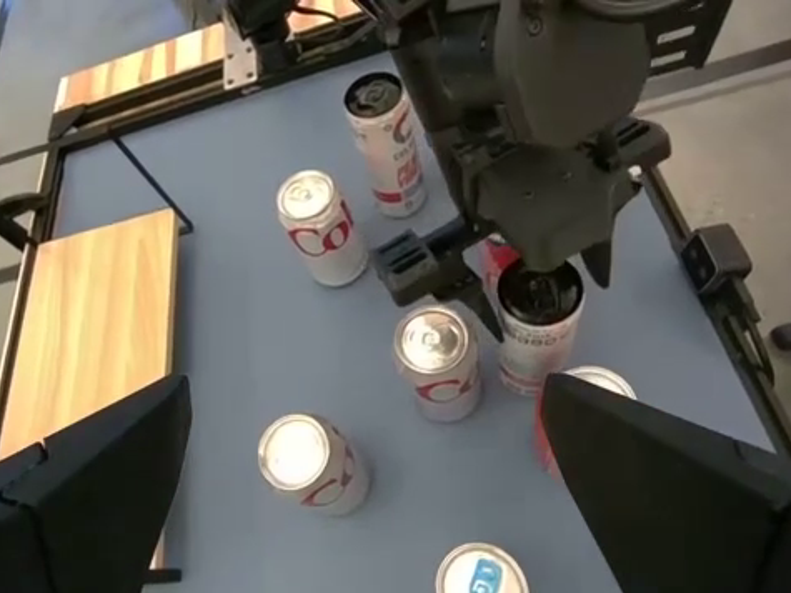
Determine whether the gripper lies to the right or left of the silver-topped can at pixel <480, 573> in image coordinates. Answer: left
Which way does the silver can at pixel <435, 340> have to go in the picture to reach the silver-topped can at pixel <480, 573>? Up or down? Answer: down
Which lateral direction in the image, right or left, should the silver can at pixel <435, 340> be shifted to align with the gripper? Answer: left
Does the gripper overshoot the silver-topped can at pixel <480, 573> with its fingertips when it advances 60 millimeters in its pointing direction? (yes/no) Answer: no
